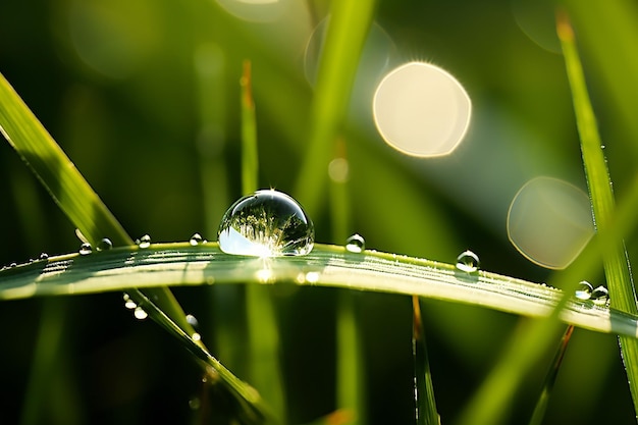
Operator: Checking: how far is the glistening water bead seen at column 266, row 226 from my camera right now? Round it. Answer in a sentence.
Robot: In camera coordinates, the glistening water bead seen at column 266, row 226 has a depth of 5 cm.
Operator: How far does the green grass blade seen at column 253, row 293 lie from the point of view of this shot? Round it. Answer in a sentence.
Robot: The distance between the camera and the green grass blade seen at column 253, row 293 comes out to 5 cm.
